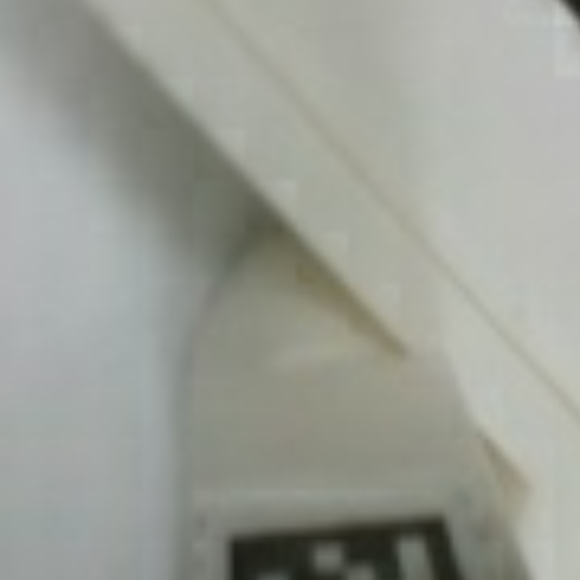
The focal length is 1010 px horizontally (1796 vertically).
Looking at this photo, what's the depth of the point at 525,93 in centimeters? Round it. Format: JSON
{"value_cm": 11}
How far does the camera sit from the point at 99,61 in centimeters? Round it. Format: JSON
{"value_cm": 14}
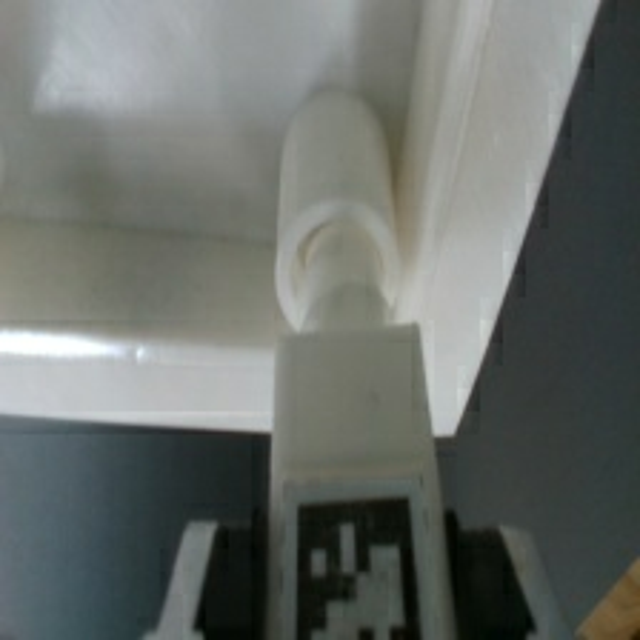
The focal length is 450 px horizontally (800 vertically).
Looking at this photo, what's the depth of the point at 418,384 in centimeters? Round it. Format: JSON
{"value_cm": 8}
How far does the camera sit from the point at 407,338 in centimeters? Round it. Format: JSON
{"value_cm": 8}
